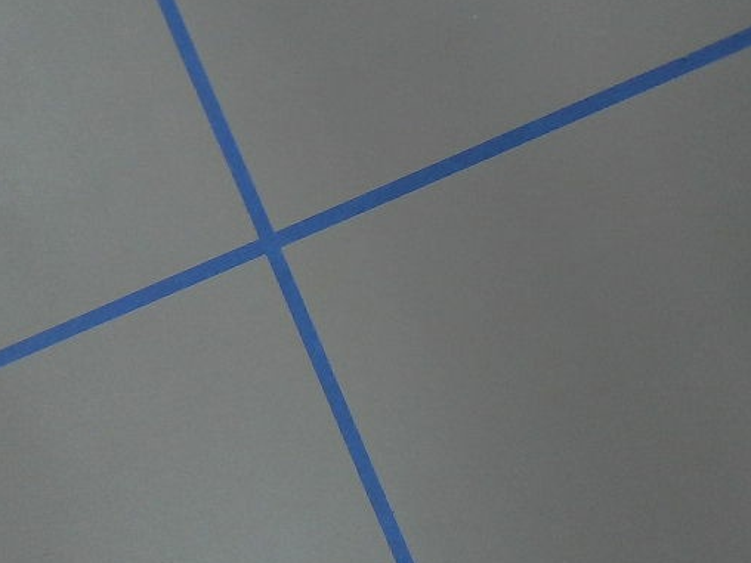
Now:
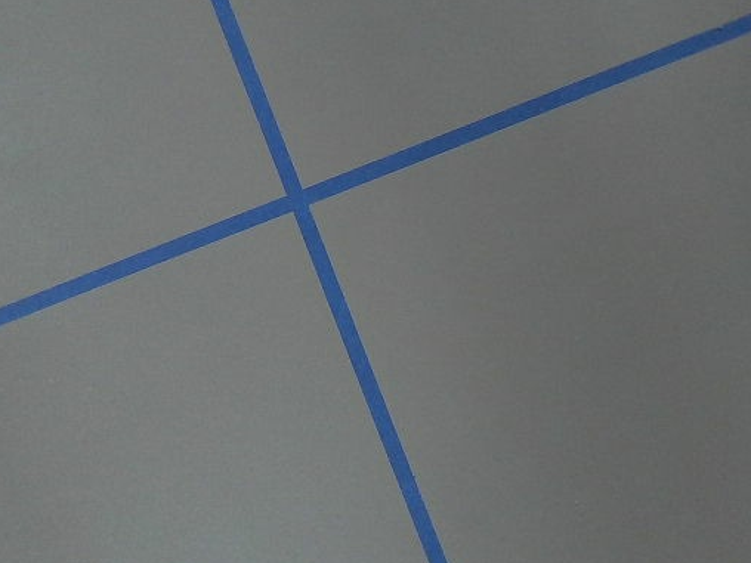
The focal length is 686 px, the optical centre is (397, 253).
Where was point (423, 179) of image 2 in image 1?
[394, 218]
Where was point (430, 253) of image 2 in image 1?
[403, 293]
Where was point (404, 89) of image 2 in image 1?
[372, 128]
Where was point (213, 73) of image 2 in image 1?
[185, 119]
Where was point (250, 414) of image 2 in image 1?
[231, 455]
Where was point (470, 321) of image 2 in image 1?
[446, 361]
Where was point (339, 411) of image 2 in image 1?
[317, 452]
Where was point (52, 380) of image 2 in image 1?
[44, 422]
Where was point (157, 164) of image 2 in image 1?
[134, 211]
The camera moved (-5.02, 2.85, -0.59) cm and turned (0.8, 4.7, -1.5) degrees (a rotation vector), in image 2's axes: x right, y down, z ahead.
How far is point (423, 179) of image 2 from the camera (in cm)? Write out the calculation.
In image 1: (394, 218)
Lens distortion: small
With the camera's turn undone = (394, 218) rotated by (-0.8, -4.7, 1.5) degrees = (338, 227)
Disparity in x = 338 - 423 = -85 px
Pixels from centre = 338 - 397 = -59 px
Depth = (focal length × move right - pixels from centre × move ahead) / disparity = (686 × (-5.02) - (-59) × (-0.59)) / (-85) = (-3443.72 - 34.81) / (-85) = -3478.53 / (-85) = 40.9 cm
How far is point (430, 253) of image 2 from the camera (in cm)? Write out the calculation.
In image 1: (403, 293)
Lens distortion: small
With the camera's turn undone = (403, 293) rotated by (-0.8, -4.7, 1.5) degrees = (345, 302)
Disparity in x = 345 - 430 = -85 px
Pixels from centre = 345 - 397 = -52 px
Depth = (focal length × move right - pixels from centre × move ahead) / disparity = (686 × (-5.02) - (-52) × (-0.59)) / (-85) = (-3443.72 - 30.68) / (-85) = -3474.4 / (-85) = 40.9 cm
